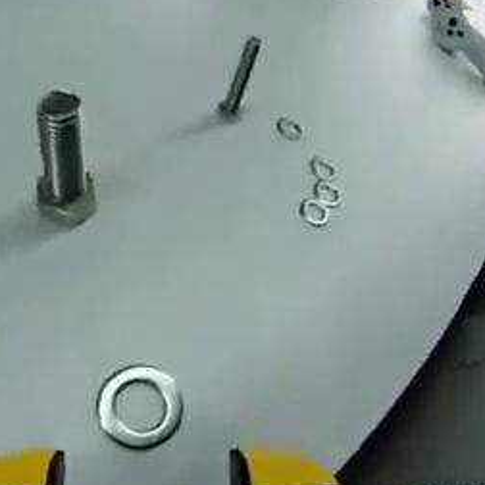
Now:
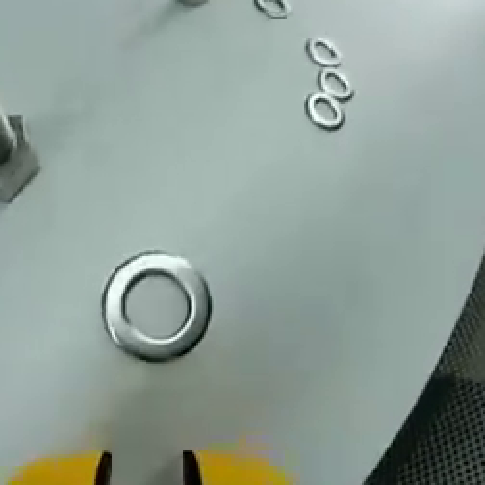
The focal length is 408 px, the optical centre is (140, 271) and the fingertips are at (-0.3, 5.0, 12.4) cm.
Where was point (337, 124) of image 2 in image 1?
[323, 223]
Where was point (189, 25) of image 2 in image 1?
[223, 135]
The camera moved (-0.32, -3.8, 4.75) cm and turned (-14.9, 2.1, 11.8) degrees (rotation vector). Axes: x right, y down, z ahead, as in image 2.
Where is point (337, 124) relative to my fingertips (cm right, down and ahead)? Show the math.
Same point in image 1: (323, 223)
Lens distortion: too large to triangulate
Estimated depth ≈ 15.7 cm
Right of the camera ≈ 8.7 cm
Down from the camera ≈ -6.5 cm
From the fingertips = (right, down, depth) - fingertips = (8.7, -6.5, 15.7) - (-0.3, 5.0, 12.4) = (9.0, -11.5, 3.3) cm
If I closed now, would that point be between the fingertips? no
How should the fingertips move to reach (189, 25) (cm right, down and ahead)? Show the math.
Same point in image 1: (223, 135)
Lens distortion: too large to triangulate
Estimated depth ≈ 16.2 cm
Right of the camera ≈ 2.3 cm
Down from the camera ≈ -11.3 cm
From the fingertips = (right, down, depth) - fingertips = (2.3, -11.3, 16.2) - (-0.3, 5.0, 12.4) = (2.6, -16.3, 3.8) cm
If I closed now, would that point be between the fingertips? no
